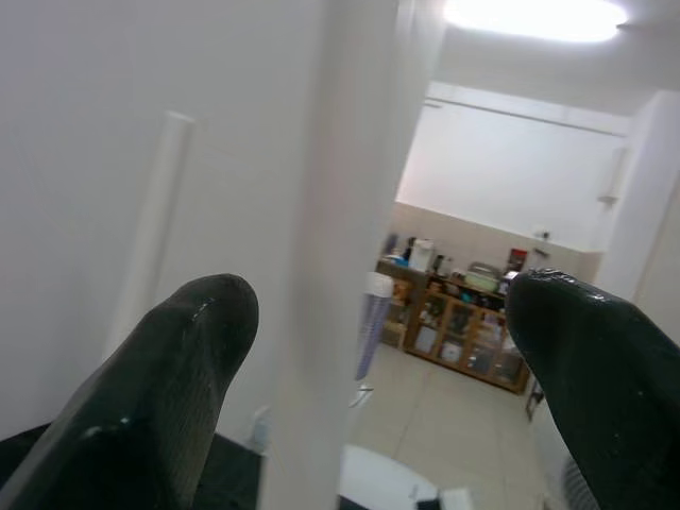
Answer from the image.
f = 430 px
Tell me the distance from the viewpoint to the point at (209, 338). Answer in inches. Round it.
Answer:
Around 3 in.
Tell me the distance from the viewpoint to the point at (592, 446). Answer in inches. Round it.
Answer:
Around 3 in.
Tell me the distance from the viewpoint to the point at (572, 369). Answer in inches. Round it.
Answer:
Around 3 in.
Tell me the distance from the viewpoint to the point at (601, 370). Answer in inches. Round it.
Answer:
Around 3 in.
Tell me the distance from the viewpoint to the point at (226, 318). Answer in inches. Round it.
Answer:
Around 3 in.
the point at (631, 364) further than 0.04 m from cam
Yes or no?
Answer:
Yes.
